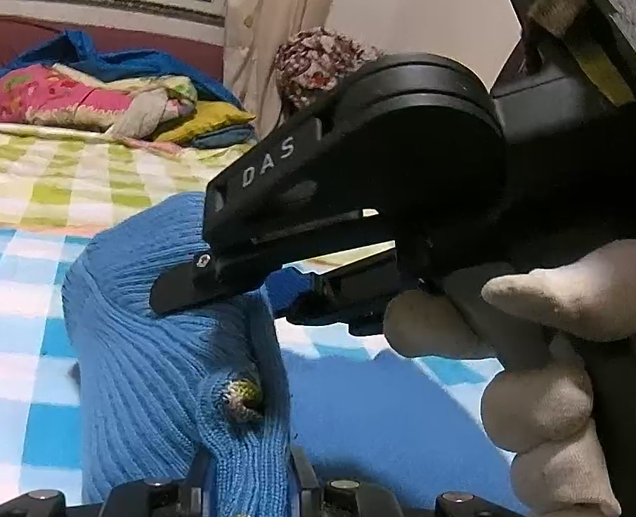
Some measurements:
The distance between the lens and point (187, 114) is 178.8 centimetres.
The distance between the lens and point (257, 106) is 217.8 centimetres.
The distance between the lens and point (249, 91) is 215.8 centimetres.
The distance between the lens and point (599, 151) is 11.0 centimetres.
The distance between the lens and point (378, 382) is 39.8 centimetres.
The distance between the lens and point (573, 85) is 11.1 centimetres.
